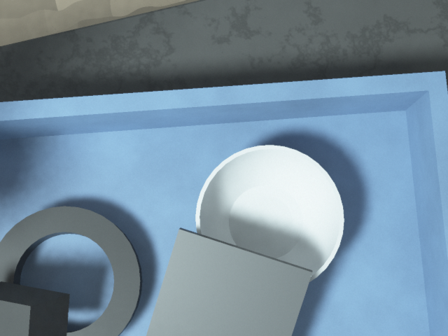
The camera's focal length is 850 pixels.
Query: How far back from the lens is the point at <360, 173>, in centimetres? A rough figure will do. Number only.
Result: 69
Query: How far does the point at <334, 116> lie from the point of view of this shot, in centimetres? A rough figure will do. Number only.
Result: 69
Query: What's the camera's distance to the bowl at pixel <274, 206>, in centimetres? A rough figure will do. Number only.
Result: 68
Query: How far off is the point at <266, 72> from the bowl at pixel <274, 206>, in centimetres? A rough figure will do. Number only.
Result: 11
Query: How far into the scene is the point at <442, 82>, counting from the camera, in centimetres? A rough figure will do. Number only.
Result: 63
